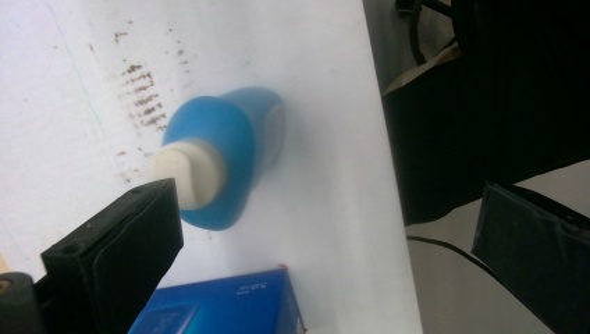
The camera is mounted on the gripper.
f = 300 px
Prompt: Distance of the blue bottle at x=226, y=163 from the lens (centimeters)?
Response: 14.9

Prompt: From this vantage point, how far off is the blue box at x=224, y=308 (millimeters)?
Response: 315

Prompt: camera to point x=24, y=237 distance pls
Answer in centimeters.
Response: 38.1

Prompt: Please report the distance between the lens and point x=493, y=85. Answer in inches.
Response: 16.4

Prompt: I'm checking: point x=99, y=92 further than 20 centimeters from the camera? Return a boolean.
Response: True

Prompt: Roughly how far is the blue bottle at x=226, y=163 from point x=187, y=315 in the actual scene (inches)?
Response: 9.7

